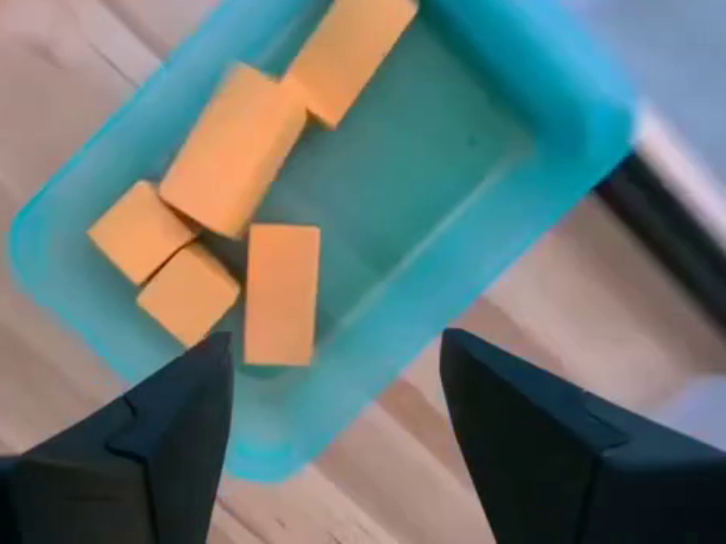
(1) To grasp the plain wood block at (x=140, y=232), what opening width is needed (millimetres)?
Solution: Roughly 31 millimetres
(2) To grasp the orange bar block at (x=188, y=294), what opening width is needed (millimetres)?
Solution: Roughly 30 millimetres
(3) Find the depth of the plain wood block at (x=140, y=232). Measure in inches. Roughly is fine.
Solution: Roughly 8 inches
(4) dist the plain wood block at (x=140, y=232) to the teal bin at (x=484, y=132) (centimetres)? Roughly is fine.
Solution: Roughly 15 centimetres
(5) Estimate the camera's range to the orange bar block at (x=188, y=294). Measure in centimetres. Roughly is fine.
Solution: Roughly 20 centimetres
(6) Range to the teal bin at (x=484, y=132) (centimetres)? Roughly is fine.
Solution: Roughly 22 centimetres
